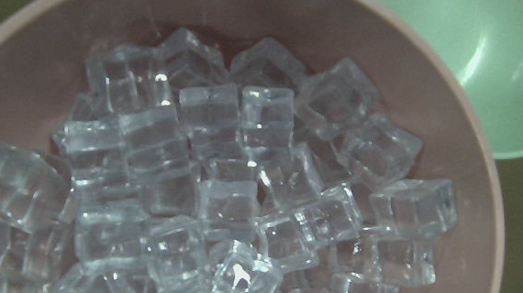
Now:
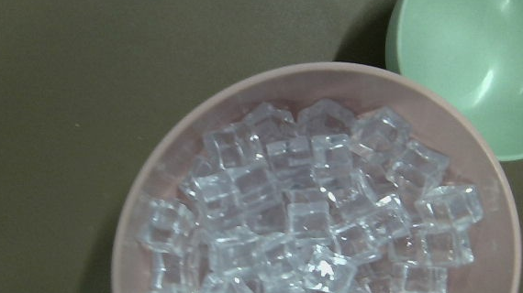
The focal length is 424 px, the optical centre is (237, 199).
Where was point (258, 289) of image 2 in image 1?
[145, 291]
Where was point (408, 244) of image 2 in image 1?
[355, 250]
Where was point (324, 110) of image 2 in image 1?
[265, 53]
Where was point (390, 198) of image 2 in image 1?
[339, 188]
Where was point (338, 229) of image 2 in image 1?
[268, 222]
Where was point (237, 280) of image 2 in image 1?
[114, 275]
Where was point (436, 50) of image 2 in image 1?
[418, 17]
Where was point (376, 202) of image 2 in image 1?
[321, 192]
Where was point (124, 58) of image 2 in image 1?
out of view
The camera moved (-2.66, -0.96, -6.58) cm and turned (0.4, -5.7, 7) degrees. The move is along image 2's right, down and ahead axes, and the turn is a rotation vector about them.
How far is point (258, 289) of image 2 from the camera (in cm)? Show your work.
Same point in image 1: (145, 291)
Lens distortion: small
Without the rotation = (145, 291) rotated by (-0.4, 5.7, -7) degrees = (200, 301)
Disparity in x = 200 - 258 = -58 px
Pixels from centre = 200 - 237 = -37 px
Depth = (focal length · move right - pixels from centre · move ahead) / disparity = (424 · (-2.66) - (-37) · (-6.58)) / (-58) = (-1127.84 - 243.46) / (-58) = -1371.3 / (-58) = 23.6 cm
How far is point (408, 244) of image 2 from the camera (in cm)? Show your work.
Same point in image 1: (355, 250)
Lens distortion: small
Without the rotation = (355, 250) rotated by (-0.4, 5.7, -7) degrees = (408, 237)
Disparity in y = 237 - 244 = -7 px, too small to triangulate
Depth by eye ≈ 24.7 cm
